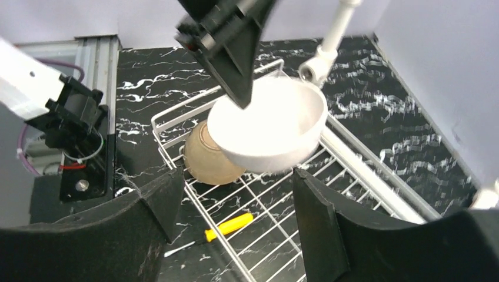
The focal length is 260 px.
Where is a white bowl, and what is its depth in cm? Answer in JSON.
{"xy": [265, 135], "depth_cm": 26.9}
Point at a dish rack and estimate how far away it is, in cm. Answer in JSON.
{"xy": [342, 167], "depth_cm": 51.1}
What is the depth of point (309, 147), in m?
0.21
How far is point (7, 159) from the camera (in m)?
0.44
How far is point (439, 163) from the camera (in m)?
0.55
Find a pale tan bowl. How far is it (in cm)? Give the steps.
Location: (210, 167)
Endpoints: (189, 136), (227, 183)
Apparent span = sqrt((227 - 189)^2 + (183 - 136)^2) = 60 px
Actual span: about 9.6 cm
Distance = focal length * actual span / apparent span = 260 * 9.6 / 60 = 41.6 cm
